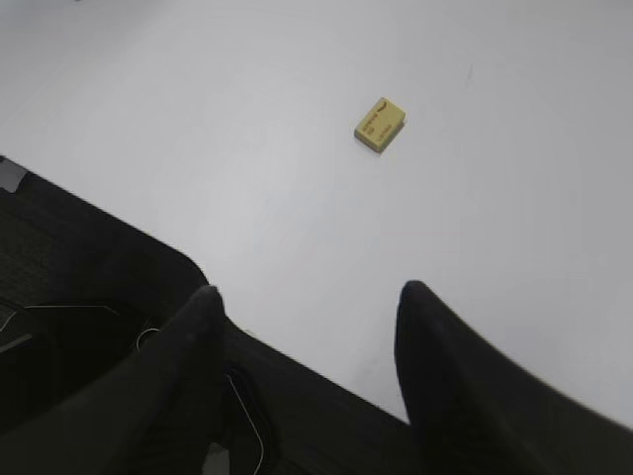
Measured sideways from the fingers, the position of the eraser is 5.0 cm to the right.
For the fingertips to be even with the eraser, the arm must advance 22.6 cm.
